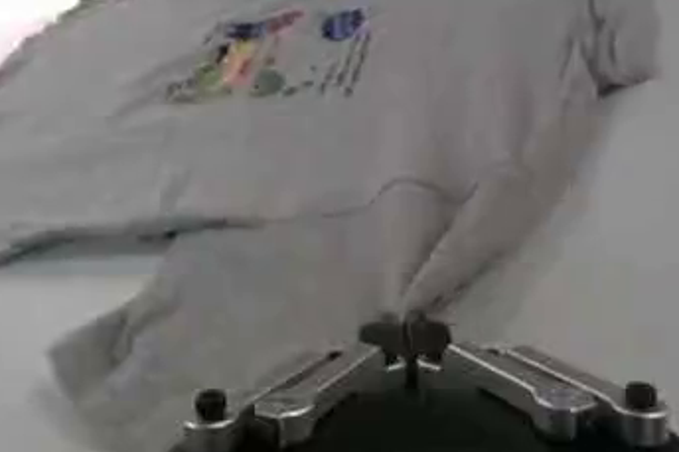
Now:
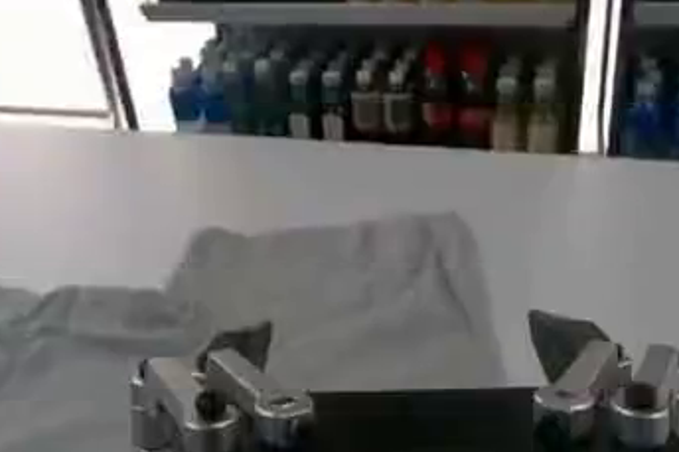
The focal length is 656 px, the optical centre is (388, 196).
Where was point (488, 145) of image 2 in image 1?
out of view
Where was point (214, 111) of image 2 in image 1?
hidden
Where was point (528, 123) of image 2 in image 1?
out of view
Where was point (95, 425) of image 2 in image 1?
[300, 101]
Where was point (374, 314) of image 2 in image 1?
[471, 10]
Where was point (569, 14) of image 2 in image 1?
out of view
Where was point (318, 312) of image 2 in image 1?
[429, 19]
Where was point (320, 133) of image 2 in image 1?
hidden
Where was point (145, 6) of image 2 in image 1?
out of view
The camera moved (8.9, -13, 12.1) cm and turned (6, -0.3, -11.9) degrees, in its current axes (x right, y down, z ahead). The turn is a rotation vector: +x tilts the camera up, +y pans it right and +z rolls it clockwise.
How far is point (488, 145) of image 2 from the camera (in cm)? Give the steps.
In image 1: out of view, so can't triangulate
Depth by eye: about 130.1 cm
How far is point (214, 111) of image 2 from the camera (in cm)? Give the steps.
In image 1: hidden, so can't triangulate
Depth by eye: about 144.0 cm
